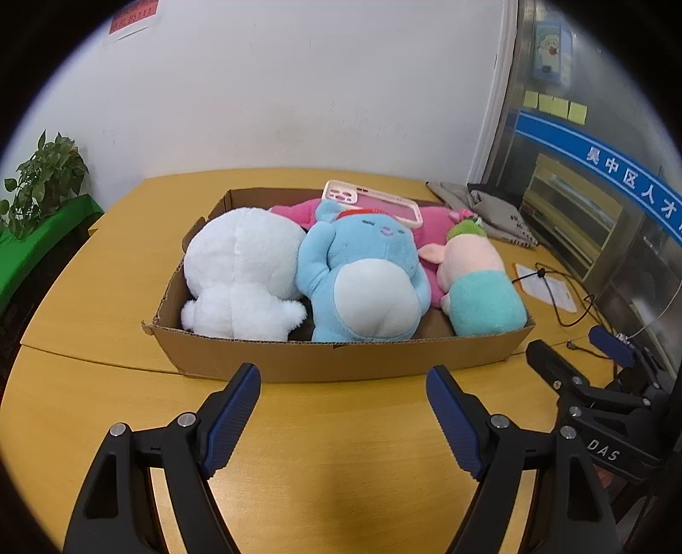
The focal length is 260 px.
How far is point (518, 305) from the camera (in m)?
0.26
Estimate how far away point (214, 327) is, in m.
0.24
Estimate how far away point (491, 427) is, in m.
0.07
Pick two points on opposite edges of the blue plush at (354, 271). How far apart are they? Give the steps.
Actual span ≈ 15.3 cm
Opposite edges: (297, 271), (424, 271)
Span in the image = 424 − 297 = 127 px
